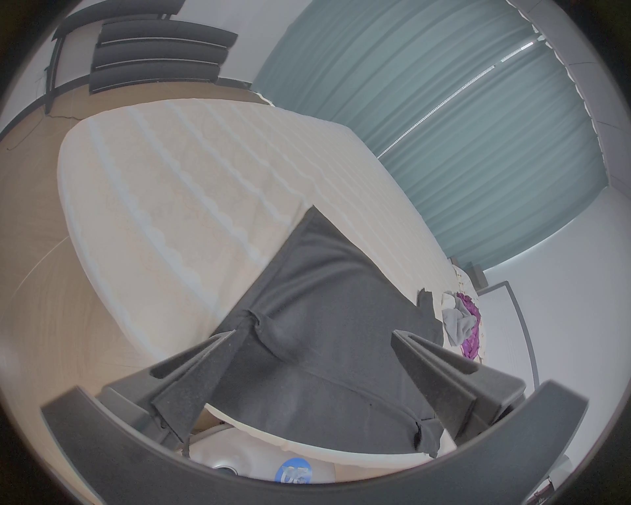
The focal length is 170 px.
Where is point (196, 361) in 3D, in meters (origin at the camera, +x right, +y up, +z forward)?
(-0.050, -0.046, 0.056)

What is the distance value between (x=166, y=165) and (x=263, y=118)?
0.34m

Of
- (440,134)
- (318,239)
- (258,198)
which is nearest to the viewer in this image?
(258,198)

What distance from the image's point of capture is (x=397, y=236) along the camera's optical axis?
561 mm

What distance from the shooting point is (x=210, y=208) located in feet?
0.63

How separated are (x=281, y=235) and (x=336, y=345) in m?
0.17

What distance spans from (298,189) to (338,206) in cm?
11.2

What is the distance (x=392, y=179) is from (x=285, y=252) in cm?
115.1

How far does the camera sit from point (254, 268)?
0.650 ft

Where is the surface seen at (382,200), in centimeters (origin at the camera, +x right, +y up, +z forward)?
(26.7, 20.8, 63.6)

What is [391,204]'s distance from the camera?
708mm

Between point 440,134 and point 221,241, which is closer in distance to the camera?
point 221,241

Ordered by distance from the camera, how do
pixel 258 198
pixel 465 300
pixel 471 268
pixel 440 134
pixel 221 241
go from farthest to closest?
1. pixel 471 268
2. pixel 440 134
3. pixel 465 300
4. pixel 258 198
5. pixel 221 241

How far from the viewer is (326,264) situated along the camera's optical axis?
0.27 meters

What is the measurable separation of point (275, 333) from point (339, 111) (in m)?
1.81

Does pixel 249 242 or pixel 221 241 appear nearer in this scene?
pixel 221 241

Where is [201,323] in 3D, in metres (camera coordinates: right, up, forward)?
(-0.107, -0.067, 0.136)

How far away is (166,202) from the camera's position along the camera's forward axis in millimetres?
155

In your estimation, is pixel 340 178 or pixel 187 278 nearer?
pixel 187 278

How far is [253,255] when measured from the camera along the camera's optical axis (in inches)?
8.05

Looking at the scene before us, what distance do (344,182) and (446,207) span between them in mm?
1448

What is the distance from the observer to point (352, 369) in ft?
0.70

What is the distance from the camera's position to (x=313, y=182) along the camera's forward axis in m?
0.37
